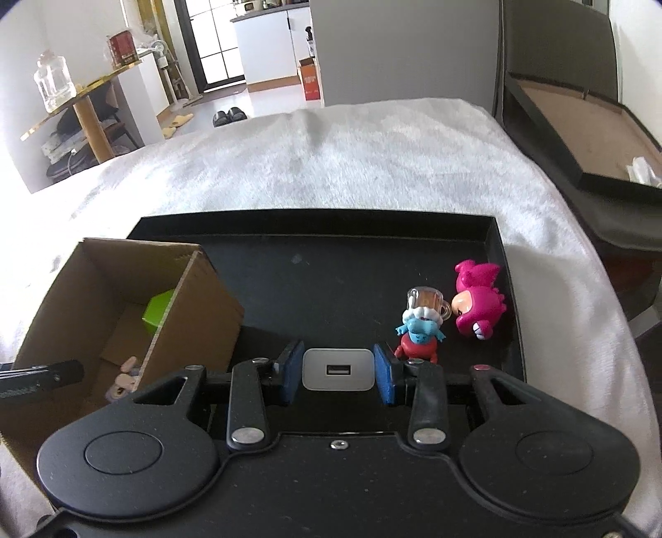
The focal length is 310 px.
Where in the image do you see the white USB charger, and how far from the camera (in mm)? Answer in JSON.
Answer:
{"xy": [337, 369], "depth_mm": 121}

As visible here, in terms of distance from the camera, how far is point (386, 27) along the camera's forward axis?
1.03 metres

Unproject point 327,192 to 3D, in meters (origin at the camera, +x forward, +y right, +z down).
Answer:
(0.365, -0.014, -0.097)

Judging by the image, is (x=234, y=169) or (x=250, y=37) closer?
(x=234, y=169)

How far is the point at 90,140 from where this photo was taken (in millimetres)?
766

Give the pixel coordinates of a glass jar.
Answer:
(54,83)

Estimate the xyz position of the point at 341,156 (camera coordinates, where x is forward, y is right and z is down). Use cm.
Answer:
(41.7, 0.4, -16.4)

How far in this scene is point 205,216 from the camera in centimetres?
30.1

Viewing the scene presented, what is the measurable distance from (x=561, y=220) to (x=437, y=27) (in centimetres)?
129.4

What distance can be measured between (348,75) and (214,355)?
1438 millimetres

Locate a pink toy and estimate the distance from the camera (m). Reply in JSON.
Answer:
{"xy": [475, 299], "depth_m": 0.201}

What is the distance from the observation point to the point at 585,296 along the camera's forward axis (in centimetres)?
20.9

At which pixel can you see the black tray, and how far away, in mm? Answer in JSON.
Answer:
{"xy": [314, 269], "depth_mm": 271}

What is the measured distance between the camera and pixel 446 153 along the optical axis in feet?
1.27

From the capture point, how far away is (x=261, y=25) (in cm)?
180.8

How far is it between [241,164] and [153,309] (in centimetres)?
33.1

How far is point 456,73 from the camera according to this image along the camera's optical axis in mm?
1182

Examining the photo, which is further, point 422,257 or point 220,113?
point 220,113

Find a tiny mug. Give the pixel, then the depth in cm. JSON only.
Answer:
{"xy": [420, 326], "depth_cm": 20.3}

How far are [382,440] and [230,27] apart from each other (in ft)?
10.78

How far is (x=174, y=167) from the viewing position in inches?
19.46
